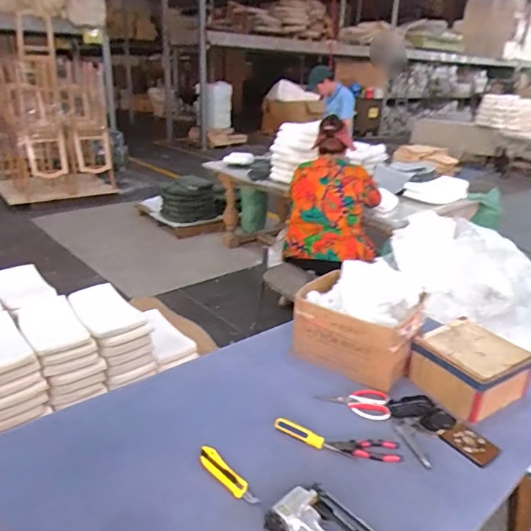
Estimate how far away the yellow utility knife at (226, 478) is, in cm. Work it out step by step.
Edge pixels: (200, 446), (257, 504)
Actual size across the view ≈ 16.4 cm
Apparent size = √((257 − 200)² + (504 − 446)²) = 81 px
Focal length ≈ 460 px
Depth = focal length × actual size ÷ apparent size = 460 × 16.4 ÷ 81 = 93.1 cm
